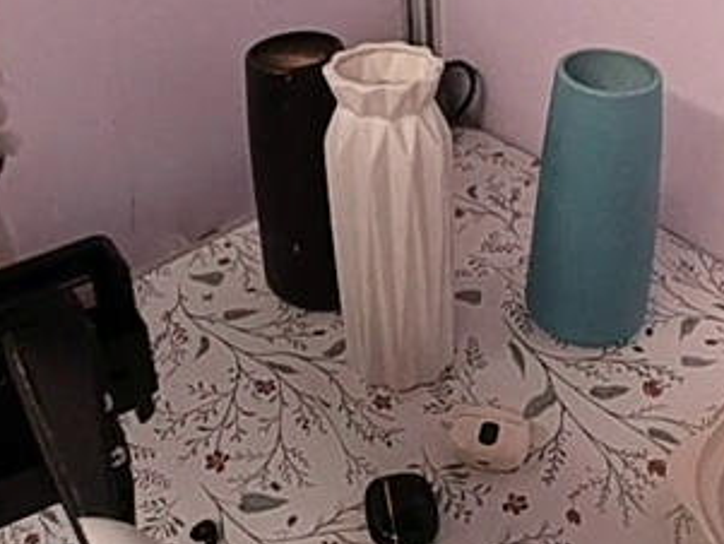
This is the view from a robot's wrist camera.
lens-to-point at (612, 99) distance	19 inches
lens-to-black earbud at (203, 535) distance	20 inches
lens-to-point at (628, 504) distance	20 inches
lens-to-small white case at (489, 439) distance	21 inches
